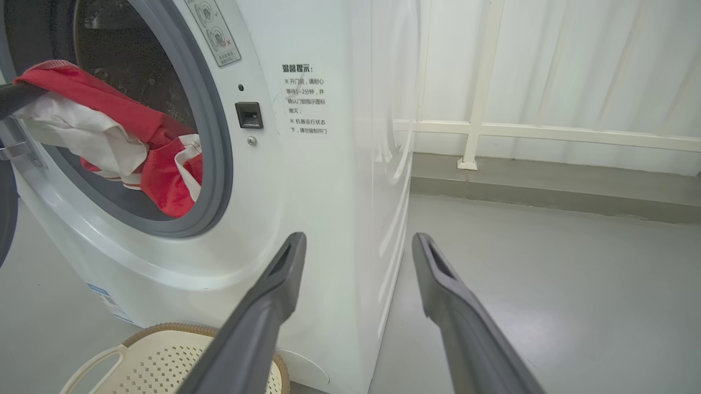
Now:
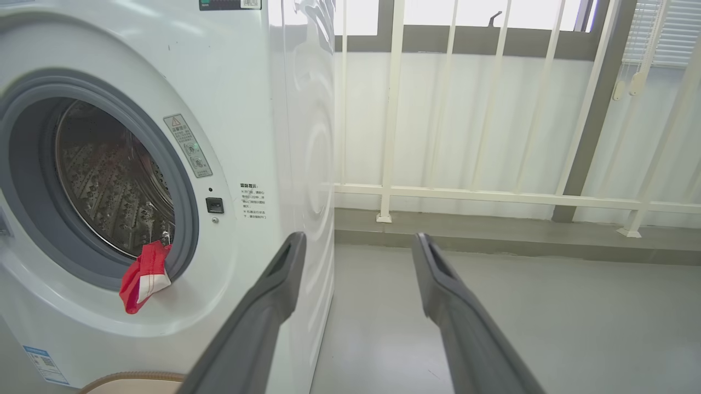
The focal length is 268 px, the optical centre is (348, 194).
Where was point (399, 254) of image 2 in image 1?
[484, 208]
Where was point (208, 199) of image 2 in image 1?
[239, 105]
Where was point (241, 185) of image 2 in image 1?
[284, 68]
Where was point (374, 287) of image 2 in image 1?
[454, 245]
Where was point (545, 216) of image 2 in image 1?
[688, 170]
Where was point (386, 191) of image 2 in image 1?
[474, 130]
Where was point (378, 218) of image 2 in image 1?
[460, 163]
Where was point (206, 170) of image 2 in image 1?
[231, 52]
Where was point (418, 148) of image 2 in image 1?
[522, 72]
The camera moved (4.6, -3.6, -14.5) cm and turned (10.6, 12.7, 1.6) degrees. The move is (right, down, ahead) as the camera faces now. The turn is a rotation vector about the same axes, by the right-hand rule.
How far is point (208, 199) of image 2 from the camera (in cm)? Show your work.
In image 1: (239, 105)
Lens distortion: small
Corrected for the turn = (239, 105) rotated by (-10.6, -12.7, -1.6) degrees = (167, 154)
Parallax in y = 154 - 199 = -45 px
Pixels from centre = 154 - 194 = -40 px
Depth = (focal length * move down - pixels from centre * move ahead) / parallax = (268 * (-3.6) - (-40) * (-14.5)) / (-45) = (-964.8 - 580) / (-45) = -1544.8 / (-45) = 34.3 cm
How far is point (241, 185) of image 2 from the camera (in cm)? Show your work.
In image 1: (284, 68)
Lens distortion: small
Corrected for the turn = (284, 68) rotated by (-10.6, -12.7, -1.6) degrees = (220, 120)
Parallax in y = 120 - 185 = -65 px
Pixels from centre = 120 - 194 = -74 px
Depth = (focal length * move down - pixels from centre * move ahead) / parallax = (268 * (-3.6) - (-74) * (-14.5)) / (-65) = (-964.8 - 1073) / (-65) = -2037.8 / (-65) = 31.4 cm
